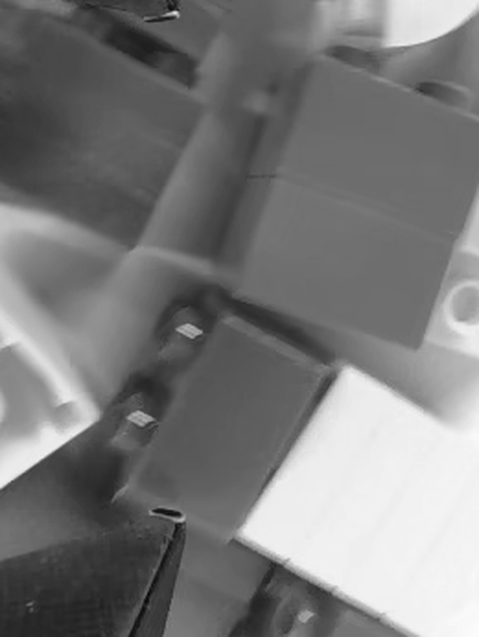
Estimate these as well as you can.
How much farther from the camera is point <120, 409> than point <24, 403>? roughly 2.6 cm
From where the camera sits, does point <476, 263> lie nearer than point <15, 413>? no
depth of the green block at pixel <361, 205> roughly 11.1 cm
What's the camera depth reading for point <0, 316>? roughly 9.2 cm
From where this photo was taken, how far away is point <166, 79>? roughly 10.8 cm
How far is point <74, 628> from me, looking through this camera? roughly 8.0 cm
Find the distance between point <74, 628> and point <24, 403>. roughly 3.4 cm
